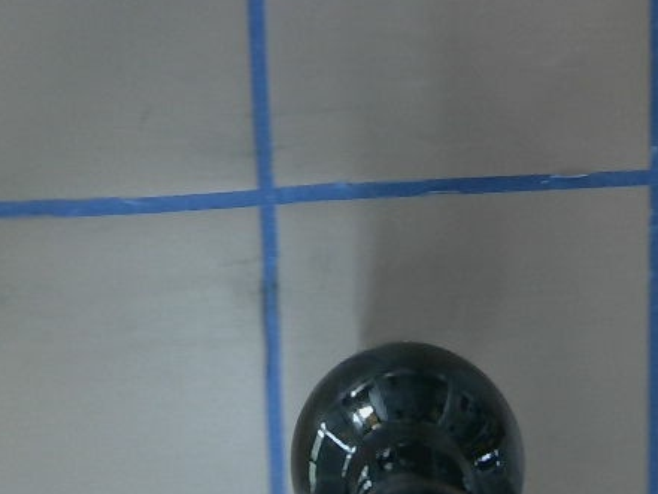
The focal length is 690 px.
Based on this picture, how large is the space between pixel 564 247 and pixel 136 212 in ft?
0.87

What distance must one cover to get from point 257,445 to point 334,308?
0.326 feet

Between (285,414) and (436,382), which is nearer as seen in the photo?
(436,382)

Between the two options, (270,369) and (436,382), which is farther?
(270,369)

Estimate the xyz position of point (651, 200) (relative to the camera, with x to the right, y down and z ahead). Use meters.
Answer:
(0.200, -0.029, 0.422)

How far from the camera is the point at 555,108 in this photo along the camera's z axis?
420mm

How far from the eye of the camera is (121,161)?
42.3 cm

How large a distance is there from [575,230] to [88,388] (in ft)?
1.04

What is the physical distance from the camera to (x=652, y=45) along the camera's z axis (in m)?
0.42

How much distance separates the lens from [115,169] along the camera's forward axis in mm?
423

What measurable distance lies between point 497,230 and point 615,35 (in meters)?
0.14

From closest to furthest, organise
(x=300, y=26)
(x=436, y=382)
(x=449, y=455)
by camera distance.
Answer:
(x=449, y=455) < (x=436, y=382) < (x=300, y=26)

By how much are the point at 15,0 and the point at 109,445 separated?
0.896ft

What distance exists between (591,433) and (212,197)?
28.1 cm

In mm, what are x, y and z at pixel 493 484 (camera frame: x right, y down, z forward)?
(36, 53, 151)

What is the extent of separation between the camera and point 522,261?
0.42 meters

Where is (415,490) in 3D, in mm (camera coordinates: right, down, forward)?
(17, 48, 134)

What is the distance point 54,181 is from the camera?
1.390 feet

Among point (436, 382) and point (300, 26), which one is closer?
point (436, 382)

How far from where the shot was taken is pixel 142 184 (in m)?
0.42

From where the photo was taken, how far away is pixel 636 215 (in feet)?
1.39

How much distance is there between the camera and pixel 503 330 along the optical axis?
427 mm

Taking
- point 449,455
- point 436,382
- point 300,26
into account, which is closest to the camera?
point 449,455
